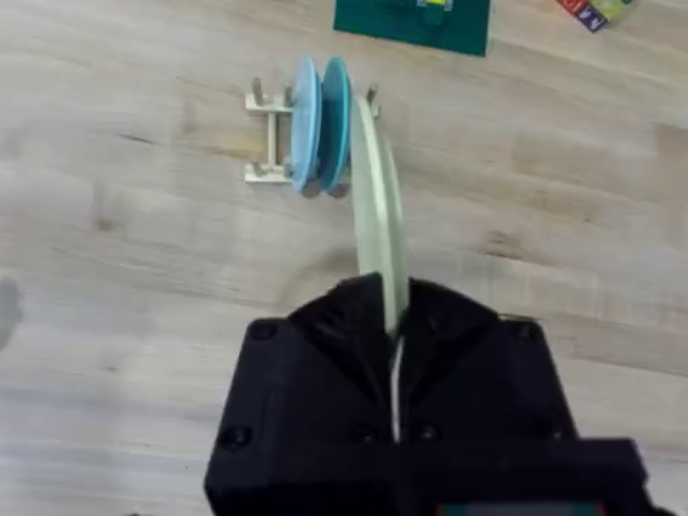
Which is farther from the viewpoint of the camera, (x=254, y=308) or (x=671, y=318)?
(x=671, y=318)

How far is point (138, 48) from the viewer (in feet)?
1.668

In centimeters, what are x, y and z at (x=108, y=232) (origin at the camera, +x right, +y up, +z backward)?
(-21.3, 2.3, -49.7)

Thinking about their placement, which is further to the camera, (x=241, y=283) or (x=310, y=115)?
(x=241, y=283)

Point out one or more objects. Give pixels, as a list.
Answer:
- cream plate (381,215)

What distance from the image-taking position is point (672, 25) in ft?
1.850

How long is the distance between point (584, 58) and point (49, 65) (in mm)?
535

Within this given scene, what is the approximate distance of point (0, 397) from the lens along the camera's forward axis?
1.583 ft

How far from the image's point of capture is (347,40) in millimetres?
528

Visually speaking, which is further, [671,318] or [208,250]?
[671,318]

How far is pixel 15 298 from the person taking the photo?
1.600 feet

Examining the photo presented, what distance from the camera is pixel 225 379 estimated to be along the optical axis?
0.500 m

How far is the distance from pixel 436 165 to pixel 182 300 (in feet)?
0.914

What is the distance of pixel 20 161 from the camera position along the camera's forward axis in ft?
1.620

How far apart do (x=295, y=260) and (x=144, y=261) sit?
137mm

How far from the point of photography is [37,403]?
0.485 meters

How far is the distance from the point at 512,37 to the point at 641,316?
1.085 ft

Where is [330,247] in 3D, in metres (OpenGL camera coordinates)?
(-0.013, 0.011, -0.515)
